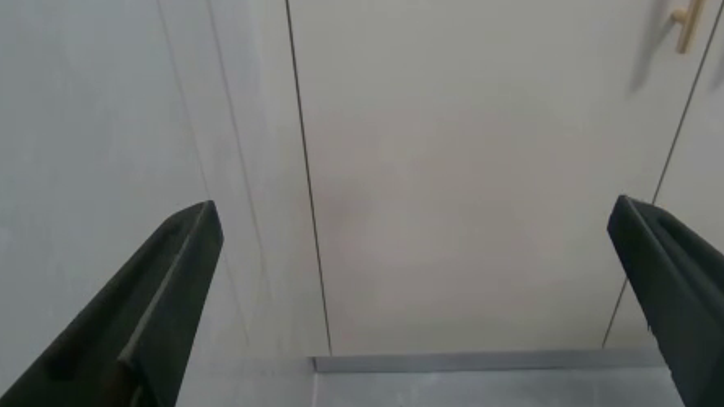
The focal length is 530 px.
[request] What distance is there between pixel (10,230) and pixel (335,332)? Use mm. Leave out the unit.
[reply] 584
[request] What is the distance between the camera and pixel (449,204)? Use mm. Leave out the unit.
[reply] 579
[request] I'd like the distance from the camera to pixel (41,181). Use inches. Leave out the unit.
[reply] 6.8
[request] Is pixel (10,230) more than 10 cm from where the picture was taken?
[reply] Yep.
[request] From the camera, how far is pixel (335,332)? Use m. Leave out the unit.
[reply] 0.713
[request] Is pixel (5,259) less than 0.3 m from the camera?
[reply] Yep.
